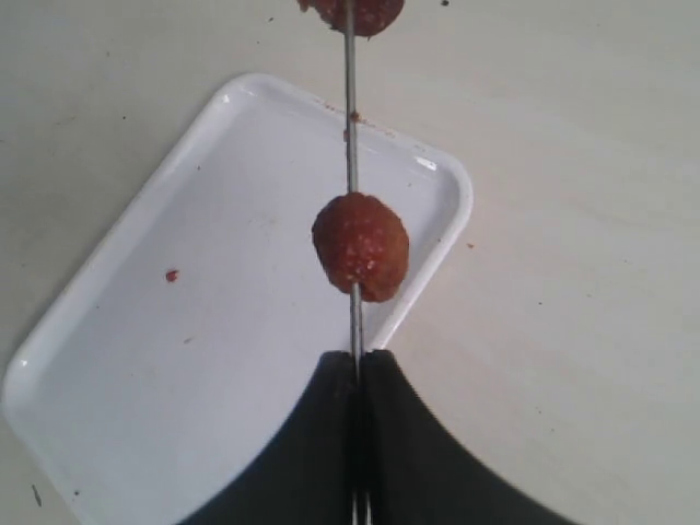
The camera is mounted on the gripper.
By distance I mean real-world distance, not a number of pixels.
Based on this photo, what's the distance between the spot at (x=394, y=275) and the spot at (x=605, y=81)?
22.4 cm.
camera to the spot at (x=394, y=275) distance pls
11.2 cm.
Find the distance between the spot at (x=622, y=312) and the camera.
23.4 cm.
